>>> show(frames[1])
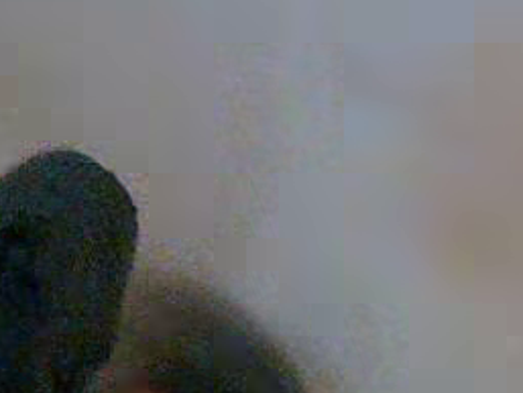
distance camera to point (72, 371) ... 0.08 m
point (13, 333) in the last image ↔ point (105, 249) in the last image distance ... 0.02 m
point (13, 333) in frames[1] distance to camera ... 0.07 m
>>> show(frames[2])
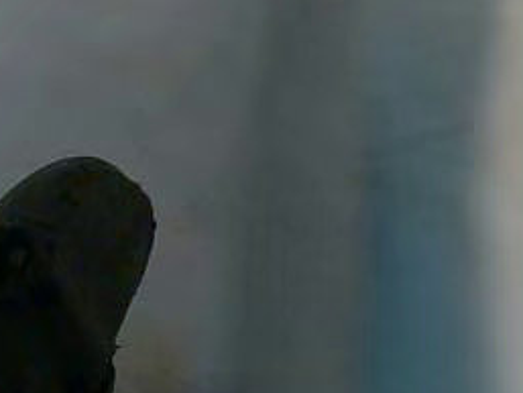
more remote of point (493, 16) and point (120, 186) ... point (493, 16)
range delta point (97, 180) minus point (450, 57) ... -0.16 m
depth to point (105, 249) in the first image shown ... 0.09 m
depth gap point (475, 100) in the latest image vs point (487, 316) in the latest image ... 0.04 m
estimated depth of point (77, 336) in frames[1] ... 0.08 m
